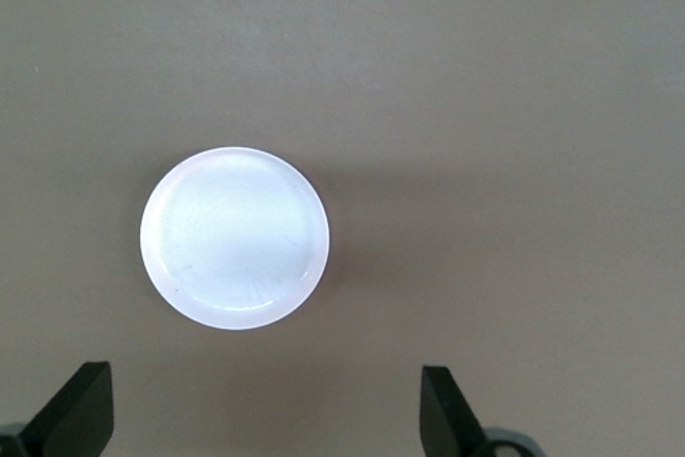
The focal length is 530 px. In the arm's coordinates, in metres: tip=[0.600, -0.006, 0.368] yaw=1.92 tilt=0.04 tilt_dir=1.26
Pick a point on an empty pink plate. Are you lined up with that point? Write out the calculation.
Empty pink plate: at (233, 239)
Going straight down, the gripper lands at: (280, 196)
Error right in the image ≈ -0.049 m
Error up in the image ≈ -0.043 m
Image right, in the arm's axes = (cos(yaw), sin(yaw)) = (cos(1.92), sin(1.92)) = (-0.342, 0.940)
Image up, in the arm's axes = (-sin(yaw), cos(yaw)) = (-0.940, -0.342)
Move = error right × image right + error up × image up = -0.049 × (-0.342, 0.940) + (-0.043) × (-0.940, -0.342) = (0.057, -0.031) m
New position = tip + move = (0.600, -0.006) + (0.057, -0.031) = (0.657, -0.037) m
Distance to move = √(0.057² + (-0.031)²) = 0.065 m
Lined up (within 0.02 m)? 0.065 ≥ 0.02, so no
